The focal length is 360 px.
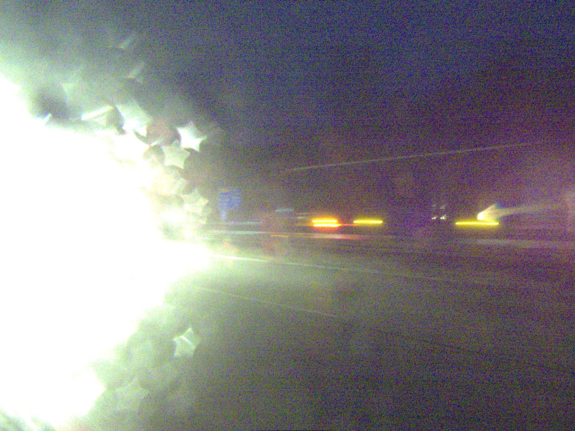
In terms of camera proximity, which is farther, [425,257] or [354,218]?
[354,218]

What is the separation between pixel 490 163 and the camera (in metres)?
15.0

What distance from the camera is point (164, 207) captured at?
58.0 meters

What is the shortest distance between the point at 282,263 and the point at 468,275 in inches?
229

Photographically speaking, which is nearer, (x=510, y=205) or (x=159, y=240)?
(x=510, y=205)

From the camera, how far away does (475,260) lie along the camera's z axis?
9.09 meters

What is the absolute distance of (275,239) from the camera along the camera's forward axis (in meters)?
13.3

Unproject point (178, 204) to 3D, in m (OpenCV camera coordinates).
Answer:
(-14.00, -1.36, 46.51)

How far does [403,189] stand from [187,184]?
43.1m

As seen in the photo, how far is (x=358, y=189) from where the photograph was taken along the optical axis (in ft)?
63.4

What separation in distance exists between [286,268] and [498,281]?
5.65 meters

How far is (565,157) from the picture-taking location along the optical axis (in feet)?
43.4

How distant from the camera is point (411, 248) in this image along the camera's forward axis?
9.81 meters

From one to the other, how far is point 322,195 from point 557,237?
12.9 metres

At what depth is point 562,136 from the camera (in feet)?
43.8

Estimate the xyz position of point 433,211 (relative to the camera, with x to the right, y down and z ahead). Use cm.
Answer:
(680, -20, 1651)

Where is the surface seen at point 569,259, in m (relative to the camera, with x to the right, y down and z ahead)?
(6.00, 0.91, 7.48)

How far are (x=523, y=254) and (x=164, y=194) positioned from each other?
56.0 m

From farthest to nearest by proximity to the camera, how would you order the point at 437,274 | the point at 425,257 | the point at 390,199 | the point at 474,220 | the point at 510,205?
the point at 390,199, the point at 474,220, the point at 510,205, the point at 425,257, the point at 437,274

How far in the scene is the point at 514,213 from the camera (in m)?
14.4

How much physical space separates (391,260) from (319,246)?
103 inches

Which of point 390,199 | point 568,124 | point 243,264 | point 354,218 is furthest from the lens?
point 354,218

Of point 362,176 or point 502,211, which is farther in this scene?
point 362,176
